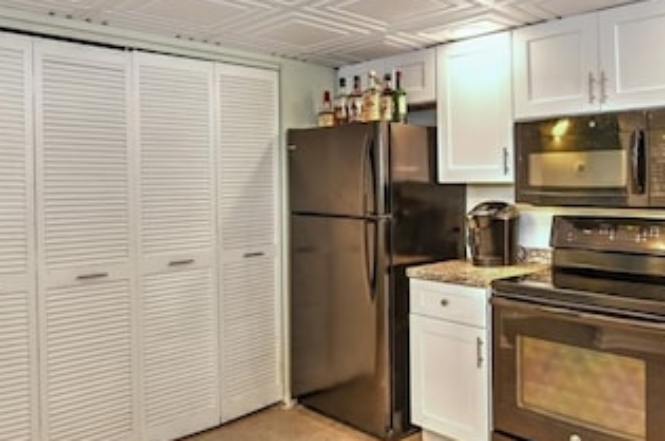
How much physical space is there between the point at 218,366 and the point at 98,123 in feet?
5.01

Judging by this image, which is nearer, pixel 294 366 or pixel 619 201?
pixel 619 201

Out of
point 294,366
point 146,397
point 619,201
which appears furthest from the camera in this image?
point 294,366

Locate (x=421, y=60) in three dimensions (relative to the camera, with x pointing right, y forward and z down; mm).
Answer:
(523, 3402, -946)

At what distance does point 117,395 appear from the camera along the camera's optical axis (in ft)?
10.0

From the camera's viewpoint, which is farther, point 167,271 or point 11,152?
point 167,271

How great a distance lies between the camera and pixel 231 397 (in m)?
3.53

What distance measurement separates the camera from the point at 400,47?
3386 mm

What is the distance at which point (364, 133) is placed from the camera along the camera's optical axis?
3.18 meters

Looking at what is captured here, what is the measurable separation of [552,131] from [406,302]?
119cm

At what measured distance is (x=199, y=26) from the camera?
296 centimetres

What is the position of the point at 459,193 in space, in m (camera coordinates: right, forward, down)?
(0.78, 3.56, -0.17)

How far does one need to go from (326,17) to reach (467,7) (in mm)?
668

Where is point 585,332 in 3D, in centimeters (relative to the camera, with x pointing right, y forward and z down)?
(104, 240, 46)

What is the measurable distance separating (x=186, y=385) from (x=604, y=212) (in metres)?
2.43

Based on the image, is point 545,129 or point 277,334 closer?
point 545,129

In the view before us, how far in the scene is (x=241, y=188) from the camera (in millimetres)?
3560

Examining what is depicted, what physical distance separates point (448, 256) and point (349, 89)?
1.32 meters

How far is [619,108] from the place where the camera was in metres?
2.60

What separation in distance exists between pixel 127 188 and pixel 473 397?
205 centimetres

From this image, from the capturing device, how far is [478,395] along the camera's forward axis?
112 inches

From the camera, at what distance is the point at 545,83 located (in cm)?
284

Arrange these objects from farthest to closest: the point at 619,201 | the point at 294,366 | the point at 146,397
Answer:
the point at 294,366 → the point at 146,397 → the point at 619,201
